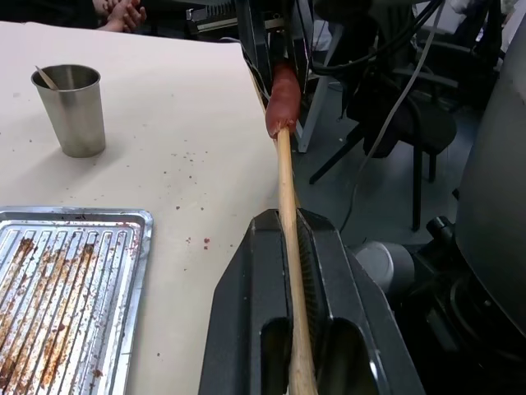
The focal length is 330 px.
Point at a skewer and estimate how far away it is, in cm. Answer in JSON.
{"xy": [290, 246], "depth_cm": 8.0}
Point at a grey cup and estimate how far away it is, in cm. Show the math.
Location: (72, 111)
Opposite edges: (50, 120), (100, 97)
Span in pixels = sqrt((100 - 50)^2 + (120 - 97)^2) = 55 px
True span: about 5.5 cm
Distance from the camera = focal length * true span / span in pixels = 330 * 5.5 / 55 = 33.0 cm
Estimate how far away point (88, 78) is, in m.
0.346
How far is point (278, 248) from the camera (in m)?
0.073
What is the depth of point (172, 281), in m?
0.267
